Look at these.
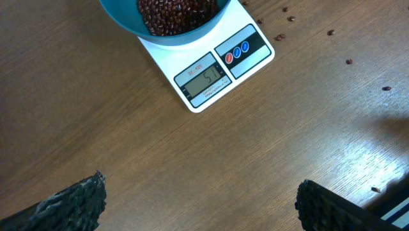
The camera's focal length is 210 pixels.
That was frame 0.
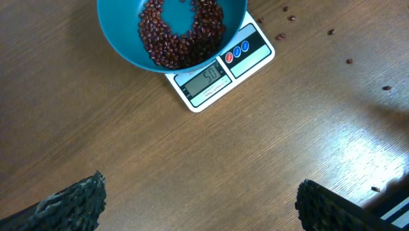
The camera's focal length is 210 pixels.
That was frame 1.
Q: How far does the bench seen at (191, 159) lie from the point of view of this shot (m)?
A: 0.311
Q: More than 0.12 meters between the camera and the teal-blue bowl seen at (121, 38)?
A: yes
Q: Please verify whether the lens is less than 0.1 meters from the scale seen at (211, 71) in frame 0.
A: no
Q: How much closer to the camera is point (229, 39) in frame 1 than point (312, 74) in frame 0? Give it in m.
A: 0.046
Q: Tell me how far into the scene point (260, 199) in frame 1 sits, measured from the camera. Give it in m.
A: 0.303
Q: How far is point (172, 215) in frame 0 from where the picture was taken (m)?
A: 0.306
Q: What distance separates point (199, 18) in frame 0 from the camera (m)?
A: 0.285
